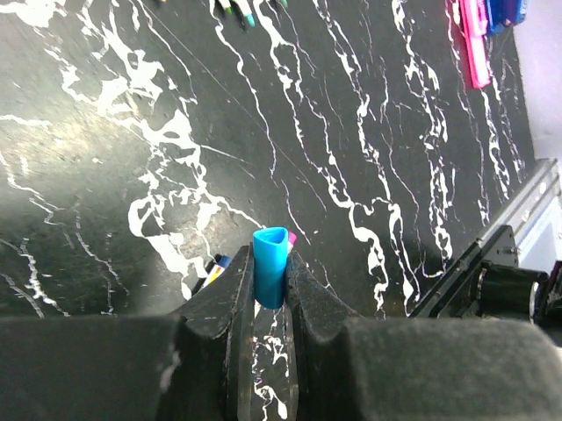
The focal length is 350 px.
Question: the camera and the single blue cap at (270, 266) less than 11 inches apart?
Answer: Yes

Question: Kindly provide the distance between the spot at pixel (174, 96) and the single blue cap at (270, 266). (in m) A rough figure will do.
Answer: 0.13 meters

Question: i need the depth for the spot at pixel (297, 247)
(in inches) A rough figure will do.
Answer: 10 inches

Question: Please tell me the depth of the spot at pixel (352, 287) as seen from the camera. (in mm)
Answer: 285 millimeters

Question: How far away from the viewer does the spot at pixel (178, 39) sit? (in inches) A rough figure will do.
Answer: 8 inches

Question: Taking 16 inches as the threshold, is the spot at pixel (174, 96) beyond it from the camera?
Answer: No

